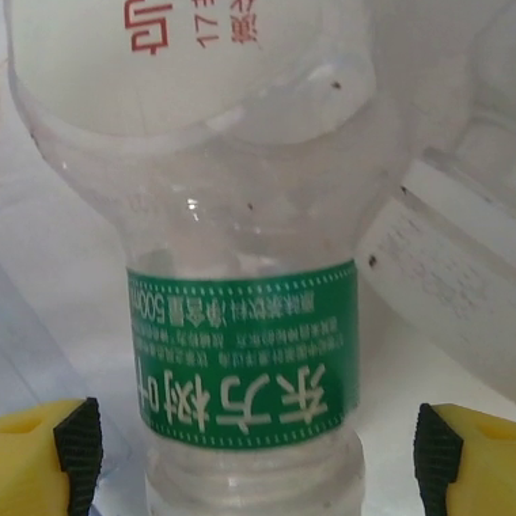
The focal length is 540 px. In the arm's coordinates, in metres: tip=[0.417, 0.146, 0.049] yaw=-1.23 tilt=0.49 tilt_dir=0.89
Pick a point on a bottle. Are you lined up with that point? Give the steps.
Bottle: at (243, 360)
Going straight down, the gripper lands at: (258, 428)
Offset right in the image ≈ 0.002 m
Offset up in the image ≈ 0.016 m
Image right, in the arm's axes = (cos(yaw), sin(yaw)) = (cos(-1.23), sin(-1.23)) = (0.334, -0.942)
Image up, in the arm's axes = (-sin(yaw), cos(yaw)) = (0.942, 0.334)
Move = offset right × image right + offset up × image up = 0.002 × (0.334, -0.942) + 0.016 × (0.942, 0.334) = (0.016, 0.003) m
Goal = tip + move = (0.417, 0.146) + (0.016, 0.003) = (0.433, 0.149) m
Length of the move = √(0.016² + 0.003²) = 0.016 m
Lined up (within 0.02 m)? 0.016 < 0.02, so yes
